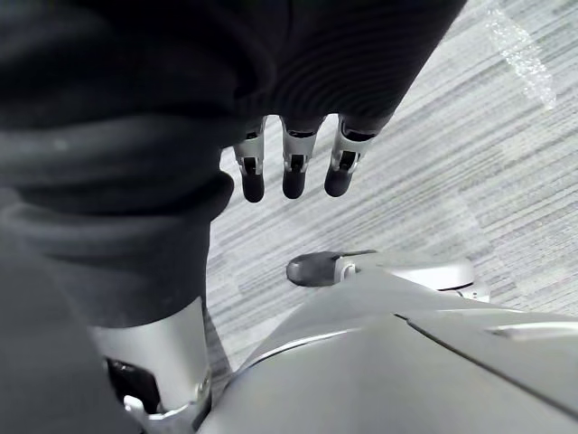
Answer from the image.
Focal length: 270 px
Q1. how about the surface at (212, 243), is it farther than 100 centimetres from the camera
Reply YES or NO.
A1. NO.

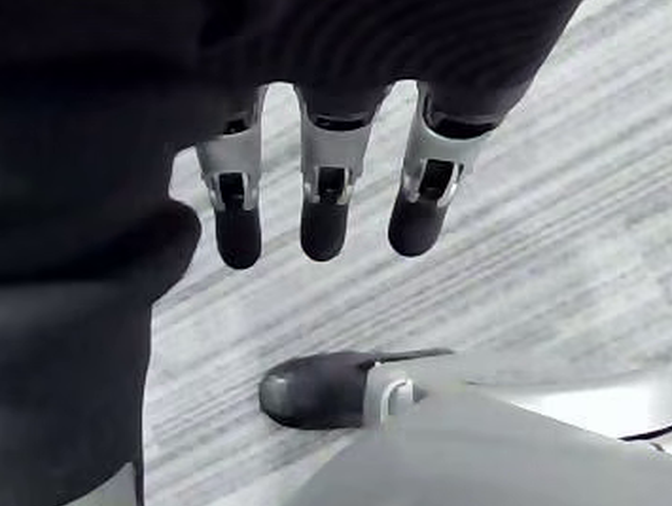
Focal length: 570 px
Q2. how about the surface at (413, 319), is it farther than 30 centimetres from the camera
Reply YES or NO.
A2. YES.

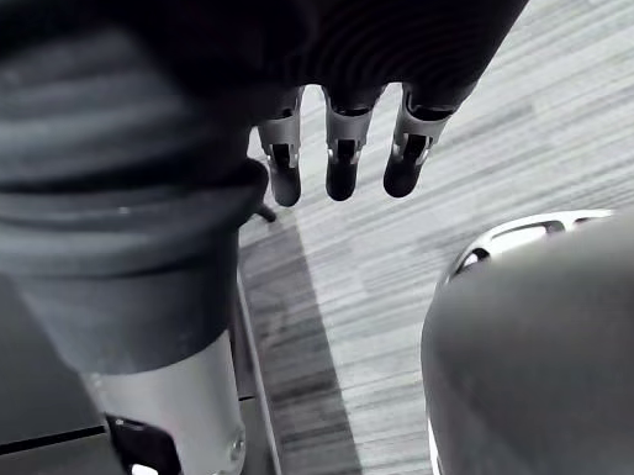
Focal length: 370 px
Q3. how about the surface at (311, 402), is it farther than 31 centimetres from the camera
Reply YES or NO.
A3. YES.

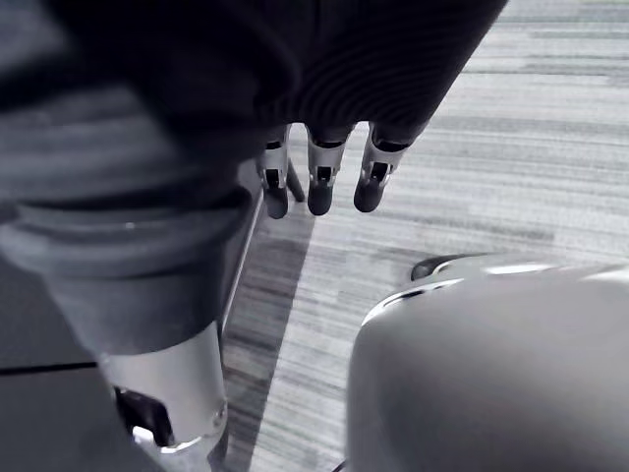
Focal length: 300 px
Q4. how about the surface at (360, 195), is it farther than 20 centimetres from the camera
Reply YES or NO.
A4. NO.

